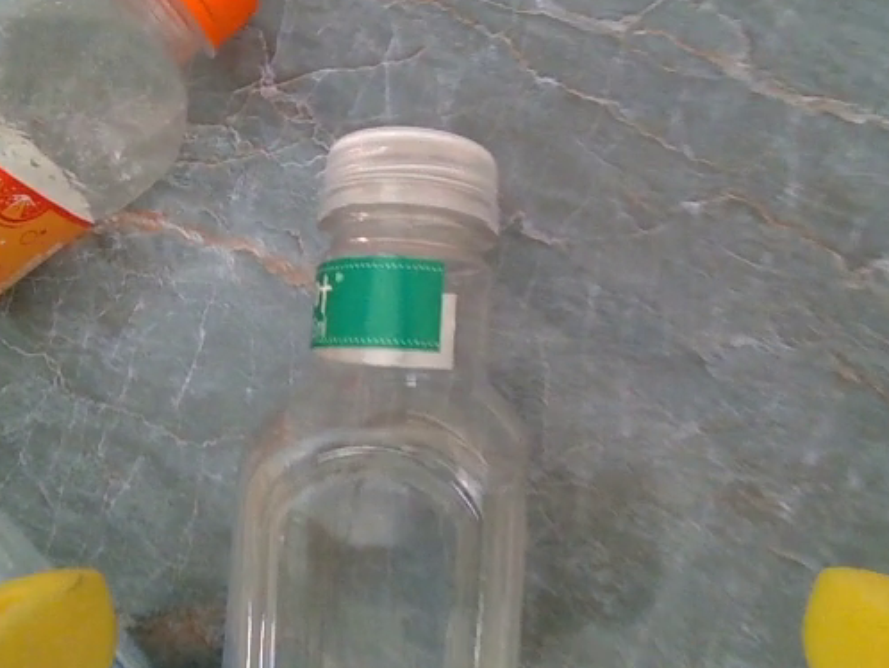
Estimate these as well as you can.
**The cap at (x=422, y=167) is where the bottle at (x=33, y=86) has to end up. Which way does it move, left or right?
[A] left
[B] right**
[B] right

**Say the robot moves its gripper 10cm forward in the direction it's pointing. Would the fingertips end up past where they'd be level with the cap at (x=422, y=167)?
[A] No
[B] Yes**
[B] Yes

